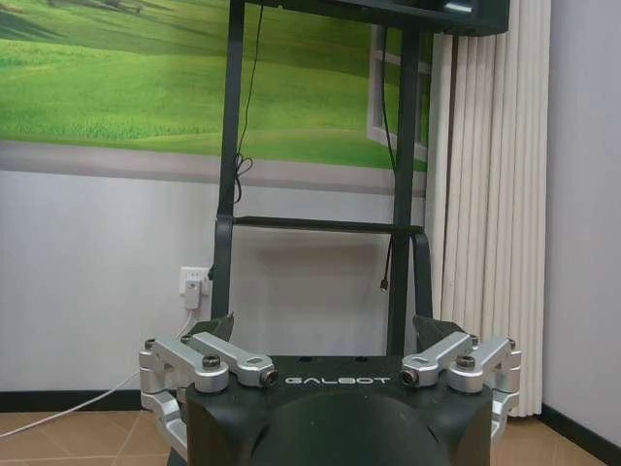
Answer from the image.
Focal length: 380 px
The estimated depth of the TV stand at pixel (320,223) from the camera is 35in.
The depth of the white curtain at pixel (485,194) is 45in.
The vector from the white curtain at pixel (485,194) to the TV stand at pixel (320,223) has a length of 22in.
